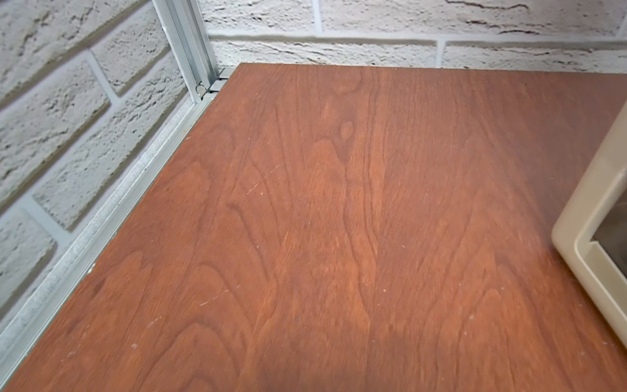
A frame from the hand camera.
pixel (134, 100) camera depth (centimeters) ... 38.0
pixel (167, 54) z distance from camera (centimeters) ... 42.6
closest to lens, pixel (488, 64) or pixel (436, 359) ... pixel (436, 359)
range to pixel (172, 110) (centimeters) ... 43.3
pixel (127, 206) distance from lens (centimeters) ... 32.1
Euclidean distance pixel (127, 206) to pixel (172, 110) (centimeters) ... 15.1
